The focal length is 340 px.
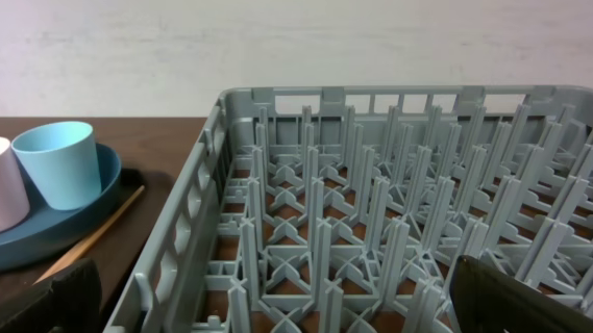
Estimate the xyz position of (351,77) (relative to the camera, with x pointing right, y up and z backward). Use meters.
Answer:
(0.094, 0.152, -0.581)

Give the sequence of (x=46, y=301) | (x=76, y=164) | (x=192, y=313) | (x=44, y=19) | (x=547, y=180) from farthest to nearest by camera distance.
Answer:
(x=44, y=19) → (x=547, y=180) → (x=76, y=164) → (x=192, y=313) → (x=46, y=301)

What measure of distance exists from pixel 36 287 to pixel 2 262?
29.6 cm

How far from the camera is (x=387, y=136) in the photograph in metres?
0.45

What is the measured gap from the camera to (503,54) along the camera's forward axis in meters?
0.56

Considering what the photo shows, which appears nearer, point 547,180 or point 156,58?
point 547,180

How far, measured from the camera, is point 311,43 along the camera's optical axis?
21.76 inches

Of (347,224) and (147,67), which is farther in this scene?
(147,67)

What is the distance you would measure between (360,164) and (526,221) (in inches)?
7.10

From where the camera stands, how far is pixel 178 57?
1.850 feet

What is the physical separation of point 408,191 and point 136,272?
27.6 cm

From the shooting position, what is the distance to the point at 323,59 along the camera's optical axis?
566 millimetres

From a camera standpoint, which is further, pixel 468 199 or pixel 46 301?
pixel 468 199

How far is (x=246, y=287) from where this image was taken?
10.50 inches

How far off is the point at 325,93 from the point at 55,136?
1.091ft

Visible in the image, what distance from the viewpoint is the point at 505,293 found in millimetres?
76

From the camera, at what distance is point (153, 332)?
0.18 m

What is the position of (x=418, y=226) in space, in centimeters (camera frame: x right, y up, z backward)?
(12.9, -6.3, -36.6)

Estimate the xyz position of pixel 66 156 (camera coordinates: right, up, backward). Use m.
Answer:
(-0.235, 0.010, -0.331)

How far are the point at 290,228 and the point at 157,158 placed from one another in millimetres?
251

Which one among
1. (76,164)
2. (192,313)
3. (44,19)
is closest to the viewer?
(192,313)

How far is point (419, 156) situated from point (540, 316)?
0.937 ft

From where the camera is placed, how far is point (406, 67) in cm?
57.1
